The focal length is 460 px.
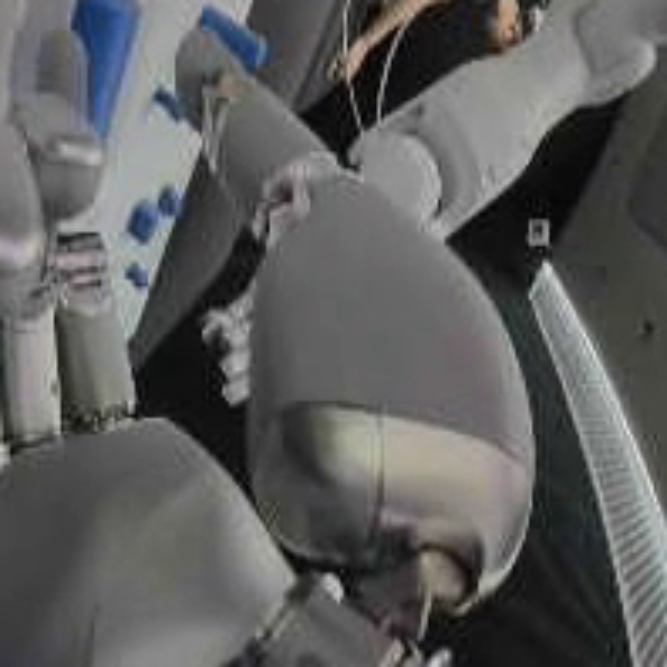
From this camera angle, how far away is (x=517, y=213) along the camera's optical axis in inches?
126.03

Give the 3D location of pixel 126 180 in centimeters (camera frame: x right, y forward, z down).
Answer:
(-12.7, 25.4, -7.4)

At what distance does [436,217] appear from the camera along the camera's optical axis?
452mm

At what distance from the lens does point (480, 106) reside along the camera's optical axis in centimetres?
44.3

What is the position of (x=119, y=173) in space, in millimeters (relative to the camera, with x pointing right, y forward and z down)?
(-124, 238, -73)

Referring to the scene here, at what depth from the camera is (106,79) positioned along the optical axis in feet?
0.430

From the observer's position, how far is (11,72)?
0.367ft

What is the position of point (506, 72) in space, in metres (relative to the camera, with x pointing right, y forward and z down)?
(0.203, 0.465, -0.204)

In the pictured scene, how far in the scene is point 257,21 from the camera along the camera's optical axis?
35.8 cm

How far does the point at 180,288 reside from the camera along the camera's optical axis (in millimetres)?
611

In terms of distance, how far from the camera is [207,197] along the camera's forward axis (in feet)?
1.624

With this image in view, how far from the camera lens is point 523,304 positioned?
3241 mm

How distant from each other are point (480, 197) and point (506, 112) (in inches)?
3.11
